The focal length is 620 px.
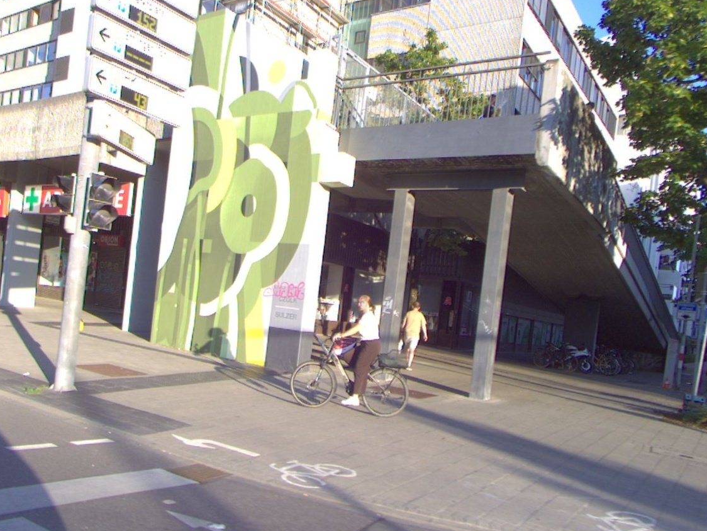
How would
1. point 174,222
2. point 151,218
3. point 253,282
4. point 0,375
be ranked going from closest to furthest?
point 0,375
point 253,282
point 174,222
point 151,218

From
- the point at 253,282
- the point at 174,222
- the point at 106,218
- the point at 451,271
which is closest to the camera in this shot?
the point at 106,218

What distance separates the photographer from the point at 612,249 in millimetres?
19793

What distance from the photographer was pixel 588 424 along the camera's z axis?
1143 centimetres

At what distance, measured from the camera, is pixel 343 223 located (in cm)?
2704

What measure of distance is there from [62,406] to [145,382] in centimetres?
256

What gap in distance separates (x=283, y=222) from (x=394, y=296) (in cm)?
296

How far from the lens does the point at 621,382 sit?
23.4 meters

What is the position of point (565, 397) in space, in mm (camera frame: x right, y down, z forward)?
(4994, 3025, 15177)

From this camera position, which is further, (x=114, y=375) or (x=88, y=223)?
(x=114, y=375)

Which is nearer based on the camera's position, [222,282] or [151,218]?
[222,282]

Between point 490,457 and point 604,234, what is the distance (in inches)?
424

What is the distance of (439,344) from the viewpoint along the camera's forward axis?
95.6 feet

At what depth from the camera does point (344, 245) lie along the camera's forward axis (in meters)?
27.2

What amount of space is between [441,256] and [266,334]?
55.5ft

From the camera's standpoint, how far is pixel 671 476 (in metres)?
8.22

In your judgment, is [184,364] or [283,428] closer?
[283,428]

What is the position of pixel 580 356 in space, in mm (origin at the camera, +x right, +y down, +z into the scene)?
(8794, 3463, 25064)

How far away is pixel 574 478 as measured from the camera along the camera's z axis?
7.46 metres

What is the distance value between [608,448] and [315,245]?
6.92 m

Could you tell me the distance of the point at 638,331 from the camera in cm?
3205

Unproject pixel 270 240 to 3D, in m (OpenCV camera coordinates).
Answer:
(-1.92, -0.55, 14.10)

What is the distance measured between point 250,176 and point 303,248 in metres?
2.34
